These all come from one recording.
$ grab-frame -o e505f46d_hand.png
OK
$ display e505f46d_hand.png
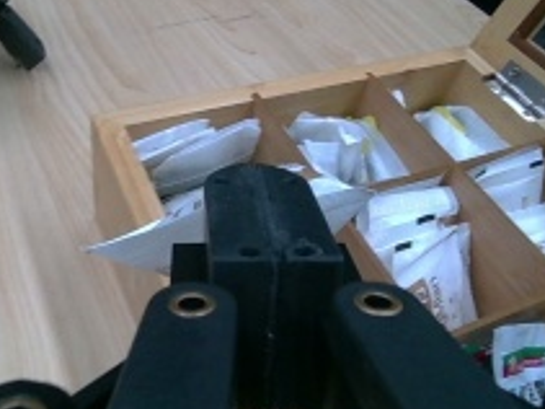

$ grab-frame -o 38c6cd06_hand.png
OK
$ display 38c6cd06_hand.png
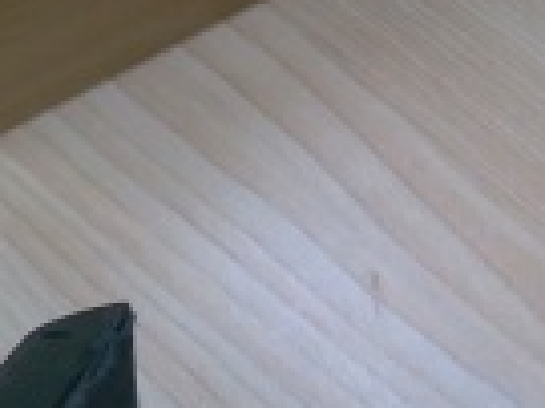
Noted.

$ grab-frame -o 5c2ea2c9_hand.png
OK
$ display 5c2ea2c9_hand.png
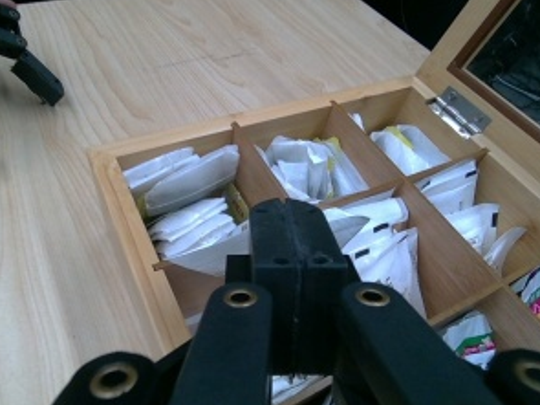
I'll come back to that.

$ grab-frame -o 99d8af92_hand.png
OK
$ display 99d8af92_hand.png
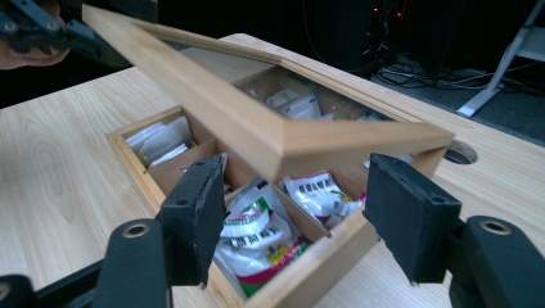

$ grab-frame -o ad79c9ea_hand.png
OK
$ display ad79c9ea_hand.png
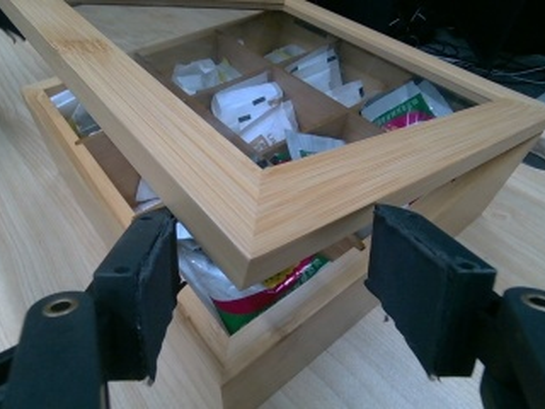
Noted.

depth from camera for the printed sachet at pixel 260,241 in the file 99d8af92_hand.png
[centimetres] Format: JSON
{"value_cm": 19.4}

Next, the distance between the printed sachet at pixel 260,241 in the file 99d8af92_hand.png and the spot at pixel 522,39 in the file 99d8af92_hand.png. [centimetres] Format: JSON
{"value_cm": 189.1}

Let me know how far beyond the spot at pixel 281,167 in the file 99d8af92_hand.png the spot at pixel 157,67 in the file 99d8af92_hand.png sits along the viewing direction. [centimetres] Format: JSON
{"value_cm": 6.1}

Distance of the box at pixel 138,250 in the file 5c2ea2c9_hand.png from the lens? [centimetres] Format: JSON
{"value_cm": 16.8}

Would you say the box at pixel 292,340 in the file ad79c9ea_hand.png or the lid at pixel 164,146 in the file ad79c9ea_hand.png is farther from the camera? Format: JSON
{"value": "box"}

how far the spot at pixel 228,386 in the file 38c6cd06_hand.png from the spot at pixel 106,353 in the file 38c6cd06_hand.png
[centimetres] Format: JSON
{"value_cm": 7.7}

